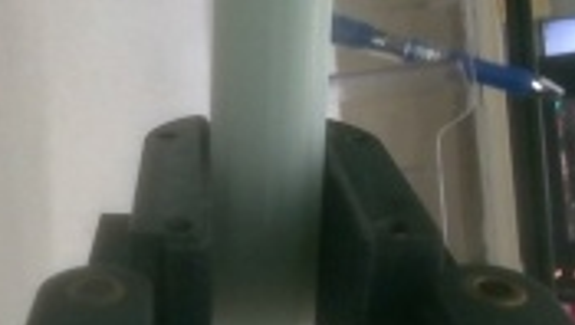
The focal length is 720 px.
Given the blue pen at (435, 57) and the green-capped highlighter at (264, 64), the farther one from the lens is the blue pen.
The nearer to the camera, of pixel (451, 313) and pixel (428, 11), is pixel (451, 313).
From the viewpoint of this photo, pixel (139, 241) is 7.5 cm away.
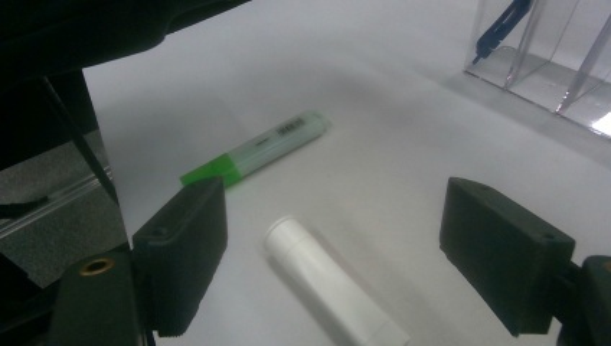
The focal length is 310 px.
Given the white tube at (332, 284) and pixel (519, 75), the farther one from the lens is pixel (519, 75).
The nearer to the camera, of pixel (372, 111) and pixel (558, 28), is pixel (558, 28).
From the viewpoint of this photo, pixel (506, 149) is 21.7 cm away.
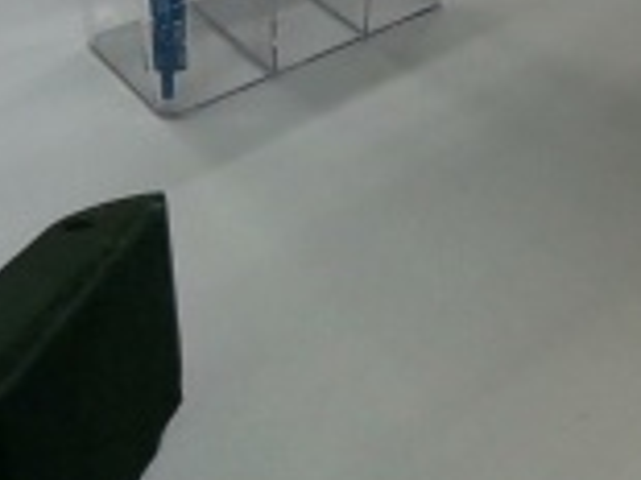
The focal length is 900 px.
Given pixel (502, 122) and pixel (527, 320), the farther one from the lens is pixel (502, 122).
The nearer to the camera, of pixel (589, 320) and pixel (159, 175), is pixel (589, 320).
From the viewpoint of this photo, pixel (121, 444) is 8.7 cm away.
